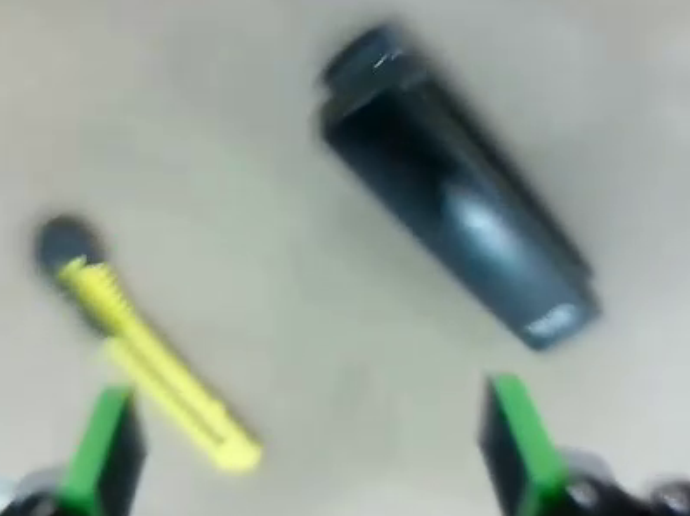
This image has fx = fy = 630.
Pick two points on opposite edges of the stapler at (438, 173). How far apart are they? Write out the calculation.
Physical size ≈ 12.3 cm
Endpoints: (339, 52), (571, 336)
Size in pixels = √((571 - 339)² + (336 - 52)²) = 367 px
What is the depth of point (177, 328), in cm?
27.3
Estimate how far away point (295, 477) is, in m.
0.30
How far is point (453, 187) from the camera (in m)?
0.17
